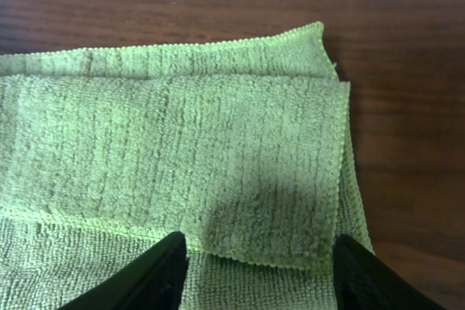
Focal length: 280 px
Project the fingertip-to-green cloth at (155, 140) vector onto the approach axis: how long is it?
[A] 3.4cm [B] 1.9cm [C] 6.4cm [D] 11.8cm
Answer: A
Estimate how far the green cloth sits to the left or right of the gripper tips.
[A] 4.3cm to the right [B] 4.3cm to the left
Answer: B
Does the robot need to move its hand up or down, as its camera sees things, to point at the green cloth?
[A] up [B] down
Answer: A
